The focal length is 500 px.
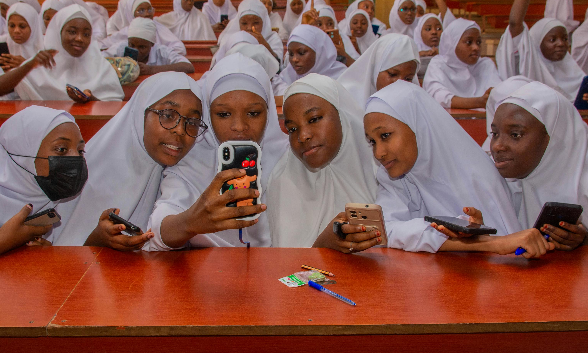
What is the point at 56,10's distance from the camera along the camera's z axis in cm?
746

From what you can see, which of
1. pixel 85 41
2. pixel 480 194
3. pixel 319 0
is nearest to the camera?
pixel 480 194

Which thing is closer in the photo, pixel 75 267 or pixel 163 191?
pixel 75 267

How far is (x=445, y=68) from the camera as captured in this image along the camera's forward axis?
4.78 meters

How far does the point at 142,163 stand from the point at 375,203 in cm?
98

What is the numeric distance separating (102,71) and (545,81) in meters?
4.22

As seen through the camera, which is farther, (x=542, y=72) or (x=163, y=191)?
(x=542, y=72)

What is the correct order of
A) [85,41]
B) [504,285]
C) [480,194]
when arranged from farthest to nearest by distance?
[85,41], [480,194], [504,285]

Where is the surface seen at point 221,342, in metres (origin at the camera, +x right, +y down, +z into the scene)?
(-0.18, 0.40, 1.19)

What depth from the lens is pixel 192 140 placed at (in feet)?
6.53

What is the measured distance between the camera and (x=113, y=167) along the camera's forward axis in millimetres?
2029

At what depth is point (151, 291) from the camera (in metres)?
1.33

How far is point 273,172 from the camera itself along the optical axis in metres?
2.16

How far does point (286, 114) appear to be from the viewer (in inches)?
80.4

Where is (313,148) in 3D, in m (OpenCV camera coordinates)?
(0.07, -0.11, 1.97)

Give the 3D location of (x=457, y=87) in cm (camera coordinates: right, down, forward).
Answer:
(154, -84, 473)

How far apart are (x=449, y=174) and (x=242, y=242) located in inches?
33.0

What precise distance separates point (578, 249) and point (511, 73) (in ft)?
12.7

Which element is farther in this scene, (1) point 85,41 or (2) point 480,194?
(1) point 85,41

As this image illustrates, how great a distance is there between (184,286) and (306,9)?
34.4 feet

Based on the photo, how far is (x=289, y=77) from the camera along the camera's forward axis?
5.23 meters

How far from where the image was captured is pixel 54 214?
1.63 meters

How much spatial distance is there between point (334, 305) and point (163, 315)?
1.40 ft
